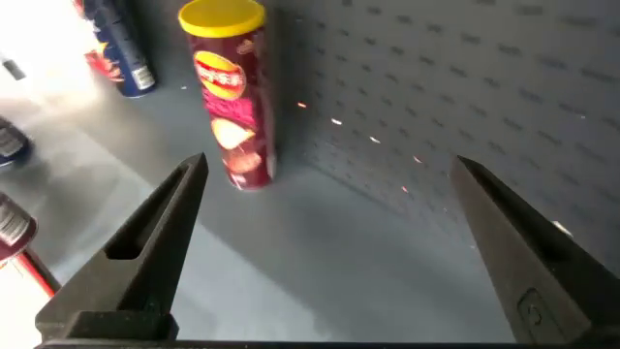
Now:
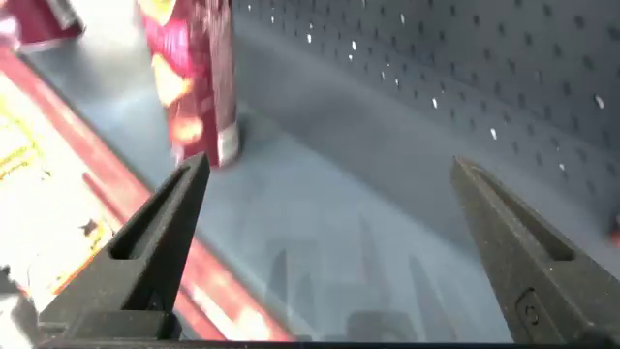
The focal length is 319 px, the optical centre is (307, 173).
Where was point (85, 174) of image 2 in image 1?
hidden
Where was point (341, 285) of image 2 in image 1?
out of view
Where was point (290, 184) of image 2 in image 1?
[245, 322]
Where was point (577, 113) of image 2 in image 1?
hidden
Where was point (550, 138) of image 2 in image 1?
hidden
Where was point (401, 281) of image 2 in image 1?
out of view
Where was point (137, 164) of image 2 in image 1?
hidden
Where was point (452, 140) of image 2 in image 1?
[413, 234]
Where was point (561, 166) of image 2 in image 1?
hidden
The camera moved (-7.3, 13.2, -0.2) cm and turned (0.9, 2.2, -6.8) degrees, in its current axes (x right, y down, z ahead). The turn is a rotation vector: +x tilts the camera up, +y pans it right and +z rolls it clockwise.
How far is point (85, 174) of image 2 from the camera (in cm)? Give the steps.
Same point in image 1: hidden, so can't triangulate
Depth ≈ 31.4 cm
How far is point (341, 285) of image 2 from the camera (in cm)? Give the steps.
Same point in image 1: out of view, so can't triangulate
Depth ≈ 24.8 cm
